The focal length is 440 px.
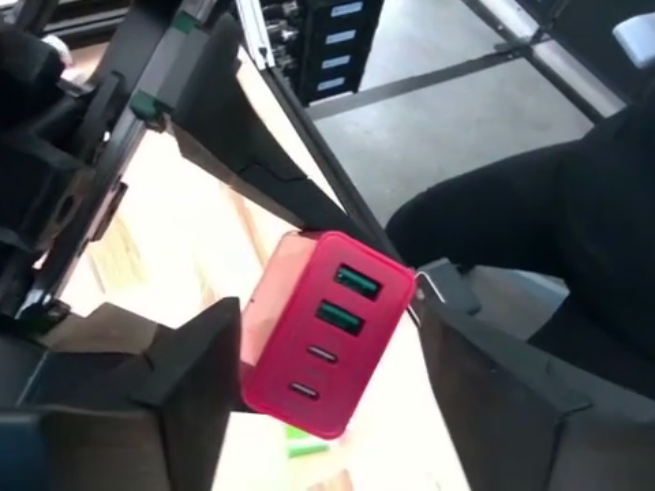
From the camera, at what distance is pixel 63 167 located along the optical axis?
3.75 inches

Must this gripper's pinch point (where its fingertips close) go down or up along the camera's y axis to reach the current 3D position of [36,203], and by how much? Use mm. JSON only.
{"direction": "up", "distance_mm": 29}

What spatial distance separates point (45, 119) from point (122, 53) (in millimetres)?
29

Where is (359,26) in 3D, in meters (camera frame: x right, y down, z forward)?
(0.044, -0.309, 0.628)

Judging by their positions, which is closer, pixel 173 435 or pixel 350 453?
pixel 173 435

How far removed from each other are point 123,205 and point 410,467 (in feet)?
1.032

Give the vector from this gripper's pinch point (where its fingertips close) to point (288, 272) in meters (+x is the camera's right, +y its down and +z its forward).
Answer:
(-0.011, -0.013, 0.004)

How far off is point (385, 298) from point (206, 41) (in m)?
0.075

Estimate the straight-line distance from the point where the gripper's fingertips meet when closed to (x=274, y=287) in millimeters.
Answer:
20

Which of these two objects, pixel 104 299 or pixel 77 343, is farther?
pixel 104 299

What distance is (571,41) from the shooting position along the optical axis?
1.975 metres

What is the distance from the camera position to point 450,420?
0.093 meters

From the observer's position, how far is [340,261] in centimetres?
10.5

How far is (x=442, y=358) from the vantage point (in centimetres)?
9.6

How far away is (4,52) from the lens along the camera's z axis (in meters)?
0.086

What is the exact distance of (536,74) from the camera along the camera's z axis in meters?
1.946

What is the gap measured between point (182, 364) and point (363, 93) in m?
1.783

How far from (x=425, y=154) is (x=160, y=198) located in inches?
53.64

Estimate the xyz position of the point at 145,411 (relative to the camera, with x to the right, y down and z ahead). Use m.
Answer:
(-0.024, 0.022, 0.056)

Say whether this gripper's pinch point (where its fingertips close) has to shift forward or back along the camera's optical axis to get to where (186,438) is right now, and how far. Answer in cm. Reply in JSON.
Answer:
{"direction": "back", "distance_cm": 4.3}

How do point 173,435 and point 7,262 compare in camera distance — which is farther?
point 7,262

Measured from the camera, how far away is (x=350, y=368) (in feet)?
0.353

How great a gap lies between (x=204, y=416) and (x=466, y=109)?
1874 mm

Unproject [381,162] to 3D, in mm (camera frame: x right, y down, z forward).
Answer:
(186, -290, 1578)

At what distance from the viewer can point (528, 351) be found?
8.0cm

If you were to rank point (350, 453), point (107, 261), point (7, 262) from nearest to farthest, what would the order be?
1. point (7, 262)
2. point (350, 453)
3. point (107, 261)

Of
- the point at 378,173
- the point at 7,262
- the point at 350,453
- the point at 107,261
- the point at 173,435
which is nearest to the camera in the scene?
the point at 173,435
